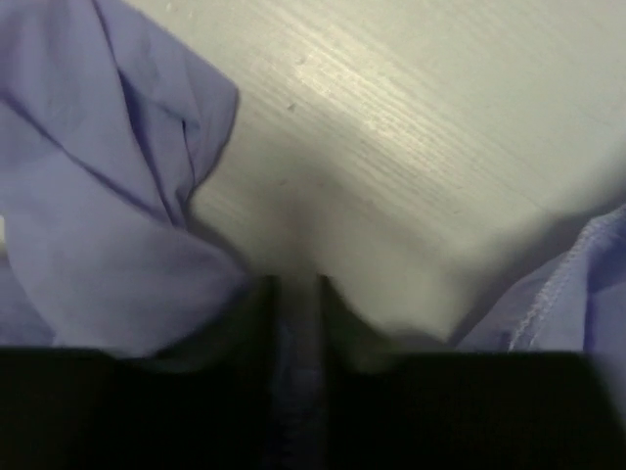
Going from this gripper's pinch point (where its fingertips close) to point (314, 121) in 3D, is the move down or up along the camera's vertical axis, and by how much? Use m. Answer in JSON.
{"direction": "up", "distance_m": 0.059}

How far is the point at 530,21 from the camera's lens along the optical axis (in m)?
0.128

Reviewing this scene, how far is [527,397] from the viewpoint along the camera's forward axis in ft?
0.103

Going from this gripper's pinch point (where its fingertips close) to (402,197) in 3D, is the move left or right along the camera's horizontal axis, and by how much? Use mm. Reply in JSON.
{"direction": "right", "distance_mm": 40}

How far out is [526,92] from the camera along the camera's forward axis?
0.134 meters

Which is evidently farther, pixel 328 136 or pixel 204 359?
pixel 328 136

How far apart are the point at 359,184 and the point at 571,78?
82 mm

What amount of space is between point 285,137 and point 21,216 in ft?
0.306

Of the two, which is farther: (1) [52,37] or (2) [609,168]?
(2) [609,168]

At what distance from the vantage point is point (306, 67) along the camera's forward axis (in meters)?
0.132

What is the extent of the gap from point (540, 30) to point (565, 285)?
0.288 feet

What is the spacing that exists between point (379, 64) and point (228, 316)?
0.321ft

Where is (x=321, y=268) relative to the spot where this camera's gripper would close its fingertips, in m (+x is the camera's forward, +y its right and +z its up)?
(0.002, 0.009, 0.006)

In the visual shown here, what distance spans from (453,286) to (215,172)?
0.335 feet

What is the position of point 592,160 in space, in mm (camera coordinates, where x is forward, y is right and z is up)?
(140, 103, 30)

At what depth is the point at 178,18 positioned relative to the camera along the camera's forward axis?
0.128m

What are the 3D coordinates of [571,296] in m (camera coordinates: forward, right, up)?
(0.133, 0.091, -0.019)

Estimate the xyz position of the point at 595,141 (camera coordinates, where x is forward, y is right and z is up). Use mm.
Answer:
(138, 103, 36)

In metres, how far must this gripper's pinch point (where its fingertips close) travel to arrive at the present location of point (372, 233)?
0.035

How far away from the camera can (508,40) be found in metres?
0.130

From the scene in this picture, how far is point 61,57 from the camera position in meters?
0.119

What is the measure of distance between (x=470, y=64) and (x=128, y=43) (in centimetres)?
11.3

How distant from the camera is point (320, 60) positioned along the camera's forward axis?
0.432 feet

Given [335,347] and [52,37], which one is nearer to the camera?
[335,347]

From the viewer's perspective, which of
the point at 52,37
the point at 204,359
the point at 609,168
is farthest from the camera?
the point at 609,168

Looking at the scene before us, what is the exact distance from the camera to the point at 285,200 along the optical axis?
144mm

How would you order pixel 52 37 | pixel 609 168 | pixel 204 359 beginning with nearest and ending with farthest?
pixel 204 359, pixel 52 37, pixel 609 168
